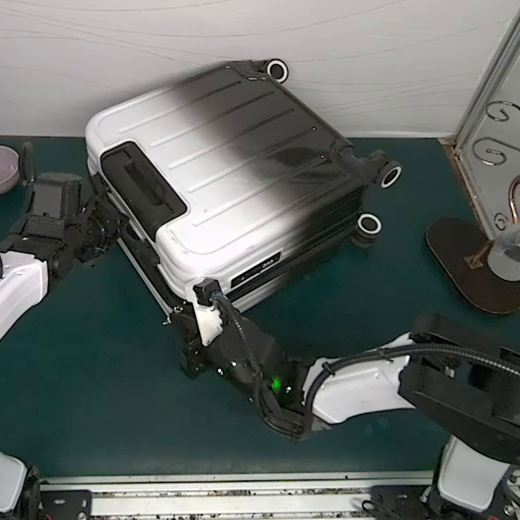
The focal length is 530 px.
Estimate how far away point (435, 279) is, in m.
1.02
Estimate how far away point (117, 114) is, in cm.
96.1
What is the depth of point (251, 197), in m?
0.83
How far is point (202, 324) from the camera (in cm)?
75.4
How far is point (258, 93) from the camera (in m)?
1.01
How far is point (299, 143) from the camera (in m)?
0.92
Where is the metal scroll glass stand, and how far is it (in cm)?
(457, 257), 102.1 cm
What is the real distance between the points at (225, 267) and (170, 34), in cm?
54.2
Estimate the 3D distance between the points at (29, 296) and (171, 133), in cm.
42.3
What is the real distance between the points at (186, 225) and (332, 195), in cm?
24.2
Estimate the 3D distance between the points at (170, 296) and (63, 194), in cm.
25.6
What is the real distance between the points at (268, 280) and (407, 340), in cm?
36.2
